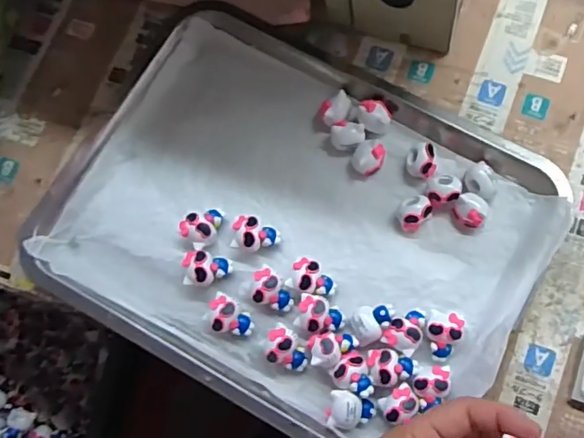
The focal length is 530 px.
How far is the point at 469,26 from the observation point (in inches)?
17.10

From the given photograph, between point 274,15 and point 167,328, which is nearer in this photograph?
point 167,328

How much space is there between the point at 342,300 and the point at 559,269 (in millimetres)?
162

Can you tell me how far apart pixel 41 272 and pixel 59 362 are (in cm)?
23.2

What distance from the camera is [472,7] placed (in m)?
0.439

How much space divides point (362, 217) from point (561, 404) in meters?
0.197

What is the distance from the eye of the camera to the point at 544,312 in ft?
1.167

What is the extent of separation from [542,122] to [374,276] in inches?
7.12

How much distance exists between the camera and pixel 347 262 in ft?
1.286

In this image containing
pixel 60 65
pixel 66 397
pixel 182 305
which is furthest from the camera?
pixel 66 397

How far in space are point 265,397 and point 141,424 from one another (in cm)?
37.0

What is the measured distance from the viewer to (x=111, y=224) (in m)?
0.434

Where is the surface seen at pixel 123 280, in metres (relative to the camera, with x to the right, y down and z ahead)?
(-0.124, 0.048, 0.419)

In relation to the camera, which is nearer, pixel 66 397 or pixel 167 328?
pixel 167 328

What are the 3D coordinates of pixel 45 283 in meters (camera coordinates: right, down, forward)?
(-0.178, 0.050, 0.420)

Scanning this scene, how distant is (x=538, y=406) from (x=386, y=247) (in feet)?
0.516

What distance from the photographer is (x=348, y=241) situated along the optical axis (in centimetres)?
39.8

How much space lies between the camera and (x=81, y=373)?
615mm

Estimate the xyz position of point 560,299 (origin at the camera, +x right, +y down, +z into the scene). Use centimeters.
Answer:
(19.6, 5.8, 35.6)

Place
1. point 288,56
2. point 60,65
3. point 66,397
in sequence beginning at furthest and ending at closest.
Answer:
point 66,397, point 60,65, point 288,56

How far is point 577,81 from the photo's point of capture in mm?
404

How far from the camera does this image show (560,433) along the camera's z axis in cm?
32.8

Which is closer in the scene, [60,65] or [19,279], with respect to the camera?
[19,279]
